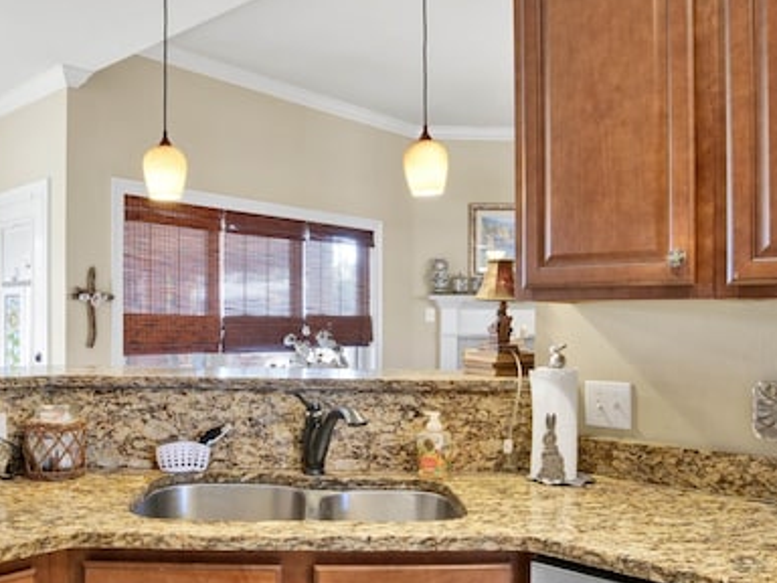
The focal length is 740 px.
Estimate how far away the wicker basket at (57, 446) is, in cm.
179.0
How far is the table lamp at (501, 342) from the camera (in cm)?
204.3
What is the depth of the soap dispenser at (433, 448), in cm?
185.5
